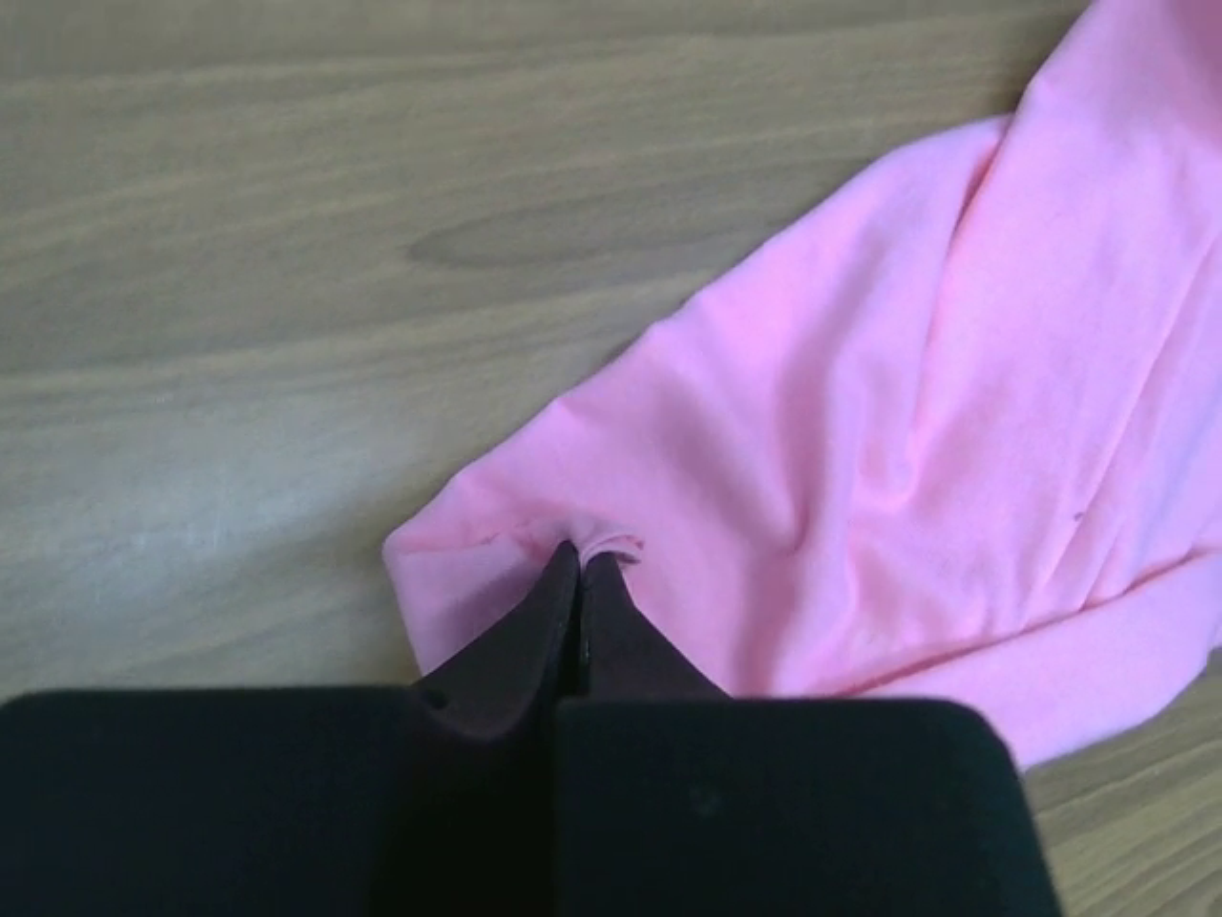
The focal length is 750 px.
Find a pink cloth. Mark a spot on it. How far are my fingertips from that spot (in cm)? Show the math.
Where the fingertips would meet: at (583, 562), depth ≈ 14.9 cm
Pink cloth: at (909, 459), depth ≈ 17.4 cm
Ahead = object depth - fingertip depth = 17.4 - 14.9 = 2.5 cm
Right of the fingertips ≈ 7.5 cm
Down from the fingertips ≈ -2.1 cm
Straight-line distance = √(ahead² + right² + down²) = √(2.5² + 7.5² + (-2.1)²) = 8.2 cm
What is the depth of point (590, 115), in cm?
17.0
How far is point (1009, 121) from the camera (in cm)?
19.1
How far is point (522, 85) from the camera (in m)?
0.166
